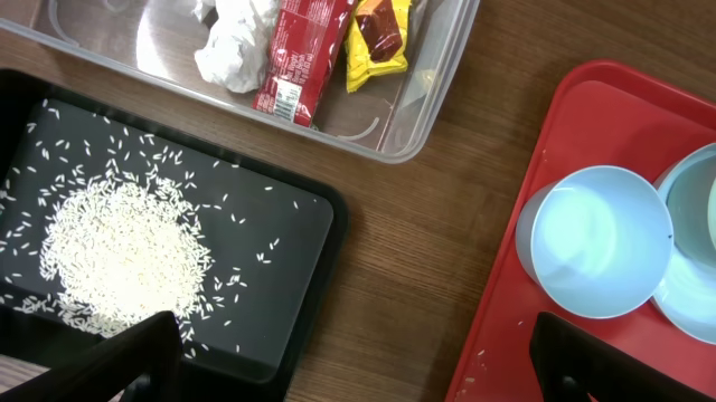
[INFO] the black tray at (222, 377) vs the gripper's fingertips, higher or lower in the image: lower
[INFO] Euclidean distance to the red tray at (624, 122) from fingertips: 352 mm
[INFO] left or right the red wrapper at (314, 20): left
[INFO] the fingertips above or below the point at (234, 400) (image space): above
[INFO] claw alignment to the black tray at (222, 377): 111 mm left; 185 mm down
